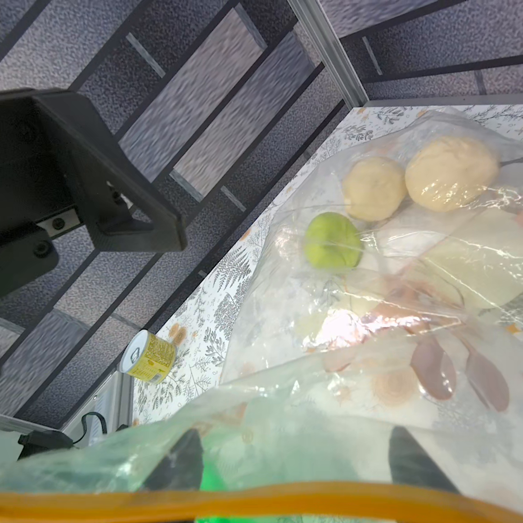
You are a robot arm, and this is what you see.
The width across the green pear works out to 6.9 centimetres.
